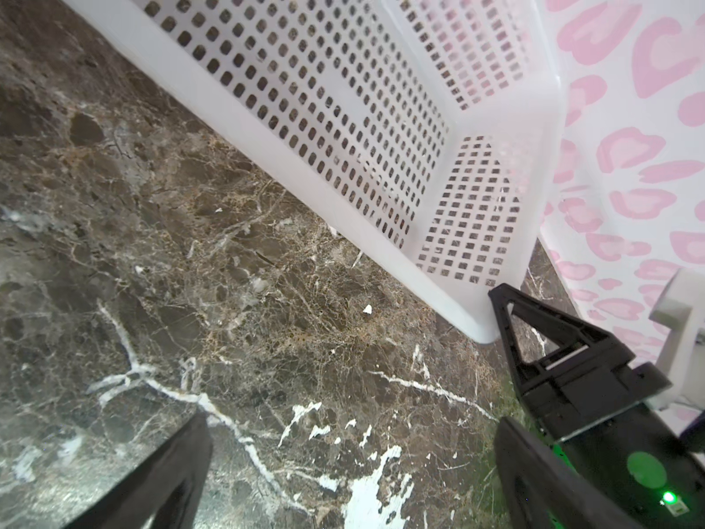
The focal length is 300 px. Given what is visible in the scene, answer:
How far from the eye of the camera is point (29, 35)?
0.157 m

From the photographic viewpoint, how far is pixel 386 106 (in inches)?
11.17

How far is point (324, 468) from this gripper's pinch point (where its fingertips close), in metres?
0.212

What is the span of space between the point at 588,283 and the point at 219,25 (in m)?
0.690

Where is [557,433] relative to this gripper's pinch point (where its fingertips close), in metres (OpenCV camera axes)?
(0.117, 0.038, 0.073)

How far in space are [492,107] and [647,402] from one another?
27.5cm

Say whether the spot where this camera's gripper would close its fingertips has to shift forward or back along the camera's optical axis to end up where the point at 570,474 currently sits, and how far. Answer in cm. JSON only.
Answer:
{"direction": "back", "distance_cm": 2.5}

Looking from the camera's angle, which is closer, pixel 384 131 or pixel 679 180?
pixel 384 131

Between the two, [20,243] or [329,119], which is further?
[329,119]

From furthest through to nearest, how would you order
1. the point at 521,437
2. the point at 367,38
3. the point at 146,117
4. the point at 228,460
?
the point at 367,38, the point at 228,460, the point at 146,117, the point at 521,437

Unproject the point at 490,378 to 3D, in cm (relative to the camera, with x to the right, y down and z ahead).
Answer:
(19.3, 15.0, 41.9)

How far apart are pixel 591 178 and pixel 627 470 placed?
0.388m

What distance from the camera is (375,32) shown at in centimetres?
27.0

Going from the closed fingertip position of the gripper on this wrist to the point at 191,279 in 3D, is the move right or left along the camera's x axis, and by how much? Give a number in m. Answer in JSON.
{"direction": "left", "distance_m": 0.109}

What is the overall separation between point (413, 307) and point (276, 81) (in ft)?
0.783

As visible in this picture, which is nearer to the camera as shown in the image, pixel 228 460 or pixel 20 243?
pixel 20 243

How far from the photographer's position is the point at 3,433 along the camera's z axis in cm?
15.4

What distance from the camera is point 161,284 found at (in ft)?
0.635

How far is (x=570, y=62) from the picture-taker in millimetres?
333

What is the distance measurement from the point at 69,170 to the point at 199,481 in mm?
179

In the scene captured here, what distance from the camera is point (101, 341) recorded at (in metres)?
0.176

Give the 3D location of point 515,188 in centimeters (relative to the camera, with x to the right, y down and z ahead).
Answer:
(15.3, -6.7, 28.2)

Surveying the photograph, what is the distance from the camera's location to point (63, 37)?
165 millimetres

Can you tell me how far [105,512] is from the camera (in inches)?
2.38

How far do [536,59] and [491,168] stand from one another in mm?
93

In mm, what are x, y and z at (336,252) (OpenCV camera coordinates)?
(-15, -10, 271)

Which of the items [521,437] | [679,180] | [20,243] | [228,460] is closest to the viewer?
[521,437]
